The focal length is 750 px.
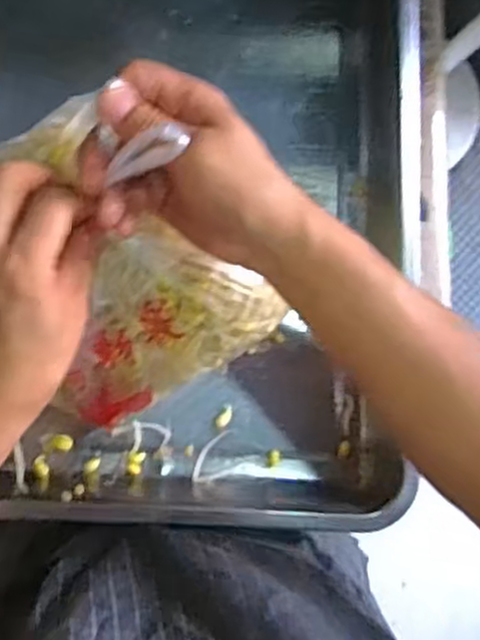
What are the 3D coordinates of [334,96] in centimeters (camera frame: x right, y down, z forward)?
(7.2, -17.5, 58.0)

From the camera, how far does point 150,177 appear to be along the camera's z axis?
0.396m

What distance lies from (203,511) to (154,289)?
0.639 feet

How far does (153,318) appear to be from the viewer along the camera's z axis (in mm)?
432

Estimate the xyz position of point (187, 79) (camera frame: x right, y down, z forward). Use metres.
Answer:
(-0.027, -0.122, 0.367)

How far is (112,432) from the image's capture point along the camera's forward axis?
542 millimetres

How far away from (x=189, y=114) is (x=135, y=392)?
17.8 cm

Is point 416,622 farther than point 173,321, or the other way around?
point 416,622

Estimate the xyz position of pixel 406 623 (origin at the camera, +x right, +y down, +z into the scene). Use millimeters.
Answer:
(315, 584, 1572)

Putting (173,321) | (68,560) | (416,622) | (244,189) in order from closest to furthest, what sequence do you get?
(244,189) → (173,321) → (68,560) → (416,622)

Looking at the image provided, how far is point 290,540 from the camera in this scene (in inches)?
21.21

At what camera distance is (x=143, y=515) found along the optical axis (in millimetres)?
536

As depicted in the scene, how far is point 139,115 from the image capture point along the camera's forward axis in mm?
358

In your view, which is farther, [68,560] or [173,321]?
[68,560]

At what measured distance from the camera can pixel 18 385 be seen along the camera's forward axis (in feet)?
1.184

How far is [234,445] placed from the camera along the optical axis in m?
0.554

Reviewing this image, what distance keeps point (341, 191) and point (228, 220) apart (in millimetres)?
231

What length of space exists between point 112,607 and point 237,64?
396mm

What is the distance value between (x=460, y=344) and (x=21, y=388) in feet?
0.731

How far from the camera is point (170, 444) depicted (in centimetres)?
54.9

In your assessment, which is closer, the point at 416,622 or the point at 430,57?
the point at 430,57

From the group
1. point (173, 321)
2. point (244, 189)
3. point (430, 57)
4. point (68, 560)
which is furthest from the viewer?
point (430, 57)

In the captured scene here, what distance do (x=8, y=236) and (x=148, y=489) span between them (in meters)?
0.257
